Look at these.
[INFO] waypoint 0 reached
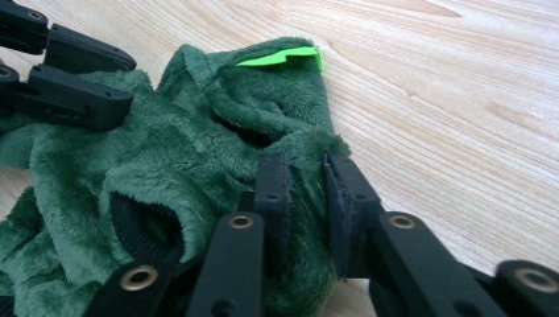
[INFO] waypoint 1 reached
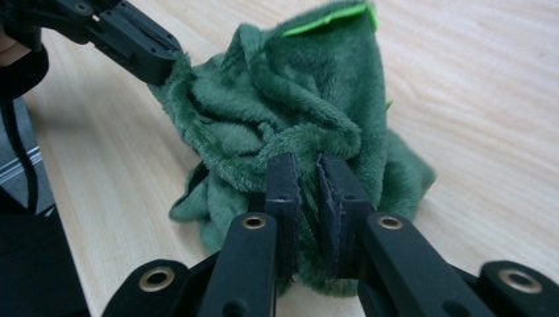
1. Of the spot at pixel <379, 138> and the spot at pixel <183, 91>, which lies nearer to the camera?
the spot at pixel <379, 138>
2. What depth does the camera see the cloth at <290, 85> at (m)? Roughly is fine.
0.11 meters
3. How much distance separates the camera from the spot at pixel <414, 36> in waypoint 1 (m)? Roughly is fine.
0.25 meters
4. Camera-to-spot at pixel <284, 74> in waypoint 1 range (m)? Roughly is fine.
0.12 meters
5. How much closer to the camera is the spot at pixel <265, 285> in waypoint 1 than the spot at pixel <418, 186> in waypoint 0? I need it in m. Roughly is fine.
0.07 meters
